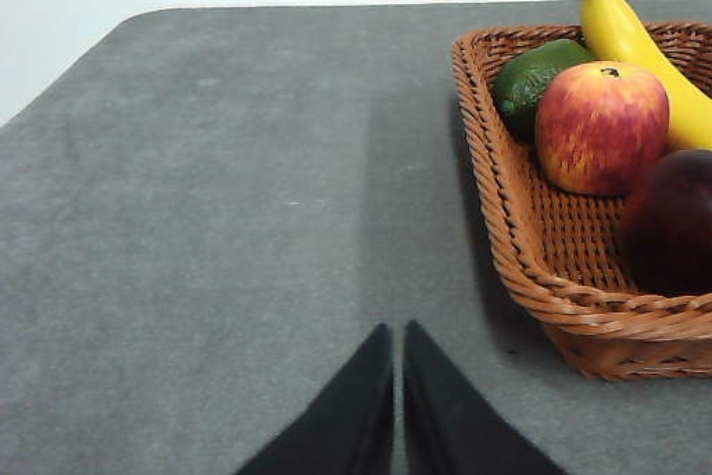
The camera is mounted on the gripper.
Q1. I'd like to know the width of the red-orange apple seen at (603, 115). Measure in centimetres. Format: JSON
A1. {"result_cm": 6.7}

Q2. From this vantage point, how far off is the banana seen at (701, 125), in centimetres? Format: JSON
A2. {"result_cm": 34.7}

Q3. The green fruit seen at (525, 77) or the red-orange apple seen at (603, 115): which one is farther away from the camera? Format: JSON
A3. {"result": "green fruit"}

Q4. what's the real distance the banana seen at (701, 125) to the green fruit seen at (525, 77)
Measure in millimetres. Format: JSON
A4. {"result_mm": 103}

